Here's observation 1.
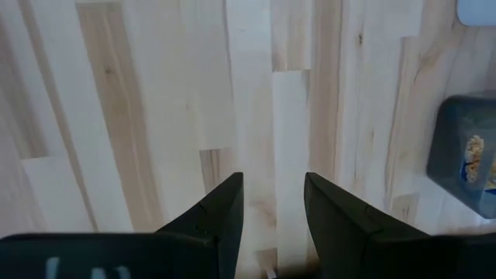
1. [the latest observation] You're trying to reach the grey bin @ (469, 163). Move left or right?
right
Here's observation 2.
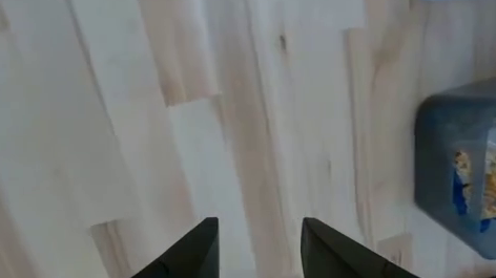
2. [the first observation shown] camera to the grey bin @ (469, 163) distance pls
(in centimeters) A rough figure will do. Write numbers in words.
thirty centimetres
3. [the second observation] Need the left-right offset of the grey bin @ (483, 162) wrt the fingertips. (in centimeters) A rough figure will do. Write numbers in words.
nineteen centimetres right
